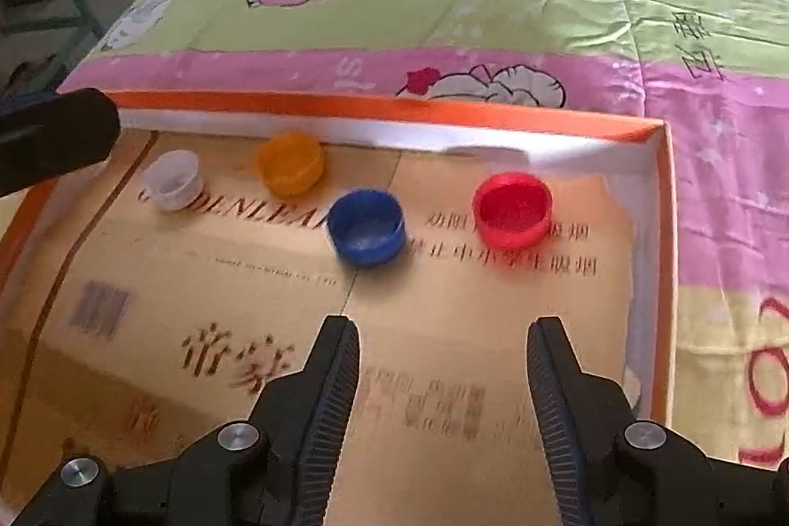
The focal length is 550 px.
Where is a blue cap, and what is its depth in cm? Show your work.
Pixel: (366, 232)
Edge pixels: (329, 236), (403, 218)
Size in pixels = sqrt((403 - 329)^2 + (236 - 218)^2) = 76 px
Actual size ≈ 3.0 cm
Distance = focal length * actual size / size in pixels = 550 * 3.0 / 76 = 21.7 cm
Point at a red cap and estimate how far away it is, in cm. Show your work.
Pixel: (513, 200)
Edge pixels: (473, 211), (551, 211)
Size in pixels = 551 - 473 = 78 px
Actual size ≈ 3.0 cm
Distance = focal length * actual size / size in pixels = 550 * 3.0 / 78 = 21.2 cm
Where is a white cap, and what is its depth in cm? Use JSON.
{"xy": [173, 180], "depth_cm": 23.9}
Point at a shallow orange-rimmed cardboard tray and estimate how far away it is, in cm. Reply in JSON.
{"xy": [119, 328], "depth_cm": 19.9}
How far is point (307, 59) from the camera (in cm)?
30.1
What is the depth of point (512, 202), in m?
0.215
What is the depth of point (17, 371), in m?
0.192
